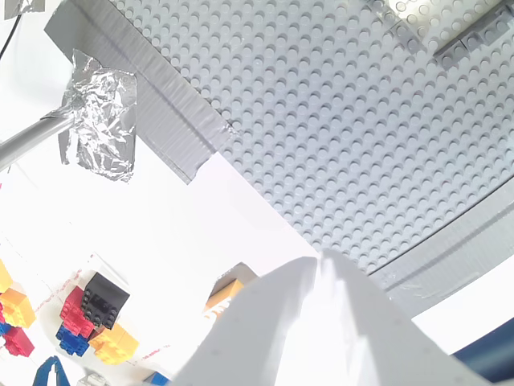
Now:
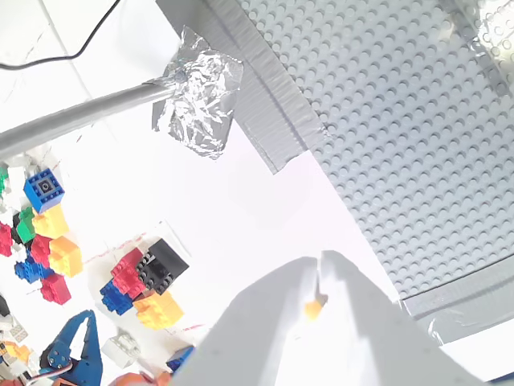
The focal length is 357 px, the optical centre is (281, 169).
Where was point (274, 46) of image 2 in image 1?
[163, 50]
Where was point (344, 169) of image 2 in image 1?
[258, 164]
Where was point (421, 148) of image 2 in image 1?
[335, 125]
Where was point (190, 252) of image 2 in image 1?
[127, 281]
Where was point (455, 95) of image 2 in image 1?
[363, 61]
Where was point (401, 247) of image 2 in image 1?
[337, 232]
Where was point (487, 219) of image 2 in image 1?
[424, 185]
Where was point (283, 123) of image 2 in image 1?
[187, 129]
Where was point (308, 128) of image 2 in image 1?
[212, 129]
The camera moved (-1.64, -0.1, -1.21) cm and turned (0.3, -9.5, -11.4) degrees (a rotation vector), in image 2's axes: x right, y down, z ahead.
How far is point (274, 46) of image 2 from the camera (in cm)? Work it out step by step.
In image 1: (163, 50)
Lens distortion: too large to triangulate
Depth by eye ≈ 20.4 cm
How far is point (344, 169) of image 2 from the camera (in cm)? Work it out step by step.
In image 1: (258, 164)
Lens distortion: small
Without the rotation = (258, 164) rotated by (-0.3, 9.5, 11.4) degrees = (318, 167)
Parallax in x = 318 - 344 = -26 px
Pixels from centre = 318 - 281 = 37 px
Depth = (focal length × move right - pixels from centre × move ahead) / parallax = (357 × (-1.64) - 37 × (-1.21)) / (-26) = (-585.48 - (-44.77)) / (-26) = -540.71 / (-26) = 20.8 cm
